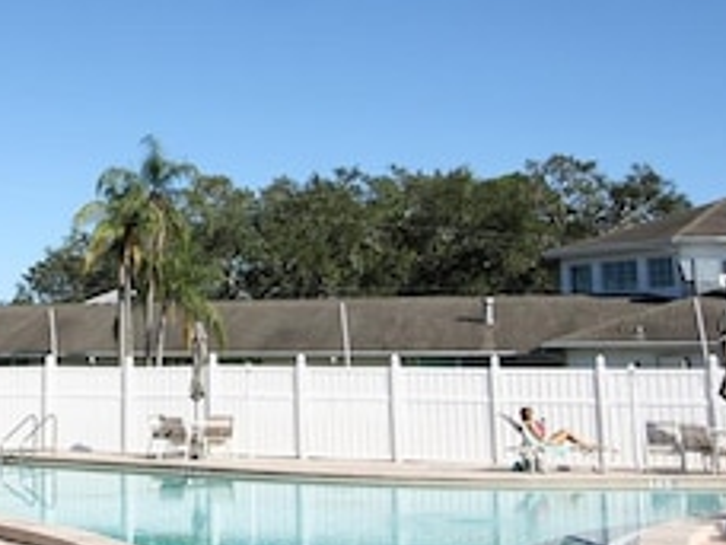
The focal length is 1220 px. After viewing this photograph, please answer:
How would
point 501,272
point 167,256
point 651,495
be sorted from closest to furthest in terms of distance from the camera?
point 651,495, point 167,256, point 501,272

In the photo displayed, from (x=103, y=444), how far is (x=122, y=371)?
5.46ft

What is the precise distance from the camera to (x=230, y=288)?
68.4 meters

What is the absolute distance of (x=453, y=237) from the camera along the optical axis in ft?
214

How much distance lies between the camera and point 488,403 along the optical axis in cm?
2449

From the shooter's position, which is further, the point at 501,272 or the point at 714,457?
the point at 501,272

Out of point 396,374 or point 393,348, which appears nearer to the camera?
point 396,374

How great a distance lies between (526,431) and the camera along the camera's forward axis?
23248mm

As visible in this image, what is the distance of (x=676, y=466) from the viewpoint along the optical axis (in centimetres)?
2391

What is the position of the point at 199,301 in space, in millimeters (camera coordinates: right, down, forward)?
(-4601, 820, 34064)

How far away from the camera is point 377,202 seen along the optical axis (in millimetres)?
68349

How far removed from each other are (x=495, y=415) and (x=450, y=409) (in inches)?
33.3

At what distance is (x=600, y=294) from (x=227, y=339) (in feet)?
41.7

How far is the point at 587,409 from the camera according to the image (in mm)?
24220

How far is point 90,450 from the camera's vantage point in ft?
87.0

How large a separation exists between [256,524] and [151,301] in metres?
16.7

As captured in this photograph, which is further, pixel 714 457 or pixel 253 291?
pixel 253 291

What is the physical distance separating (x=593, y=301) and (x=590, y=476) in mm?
19992

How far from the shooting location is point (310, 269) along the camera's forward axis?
64618 mm

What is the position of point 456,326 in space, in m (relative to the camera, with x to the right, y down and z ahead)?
(2.80, 1.69, 39.90)

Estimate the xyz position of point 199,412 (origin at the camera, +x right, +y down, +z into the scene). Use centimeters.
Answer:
(-345, 296, 2558)

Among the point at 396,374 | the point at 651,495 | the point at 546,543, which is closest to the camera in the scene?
the point at 546,543

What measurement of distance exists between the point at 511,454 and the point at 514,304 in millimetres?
16931
